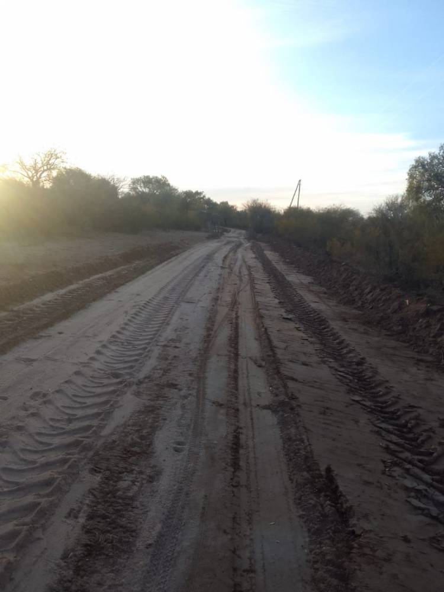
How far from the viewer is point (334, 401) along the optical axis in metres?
7.37

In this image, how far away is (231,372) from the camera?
8.16 metres

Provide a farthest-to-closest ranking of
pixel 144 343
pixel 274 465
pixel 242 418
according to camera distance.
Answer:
pixel 144 343
pixel 242 418
pixel 274 465

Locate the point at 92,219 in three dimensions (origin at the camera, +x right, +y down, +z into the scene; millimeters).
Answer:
(-9545, -5614, 37469)

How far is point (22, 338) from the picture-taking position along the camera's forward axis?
887 cm

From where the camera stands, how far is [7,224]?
26.3m

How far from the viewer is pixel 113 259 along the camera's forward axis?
21906 millimetres

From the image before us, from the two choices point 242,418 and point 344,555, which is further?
point 242,418

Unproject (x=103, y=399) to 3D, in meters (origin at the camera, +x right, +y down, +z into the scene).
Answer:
(-1.52, 1.34, 6.54)

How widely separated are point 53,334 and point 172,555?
634cm

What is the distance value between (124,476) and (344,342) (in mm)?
7172

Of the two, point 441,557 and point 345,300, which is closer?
point 441,557

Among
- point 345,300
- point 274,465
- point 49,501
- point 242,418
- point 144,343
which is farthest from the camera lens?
point 345,300

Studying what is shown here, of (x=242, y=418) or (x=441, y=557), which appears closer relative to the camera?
(x=441, y=557)

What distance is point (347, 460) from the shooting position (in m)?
5.56

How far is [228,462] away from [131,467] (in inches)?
39.2

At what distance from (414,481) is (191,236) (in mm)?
47996

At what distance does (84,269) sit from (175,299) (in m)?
4.77

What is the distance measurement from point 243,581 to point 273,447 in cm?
217

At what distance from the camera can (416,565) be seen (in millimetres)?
3916

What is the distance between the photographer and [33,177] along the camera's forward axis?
114 feet

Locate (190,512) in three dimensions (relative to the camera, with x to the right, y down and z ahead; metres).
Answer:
(-0.27, 1.86, 4.35)

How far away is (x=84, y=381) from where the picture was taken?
23.4 feet
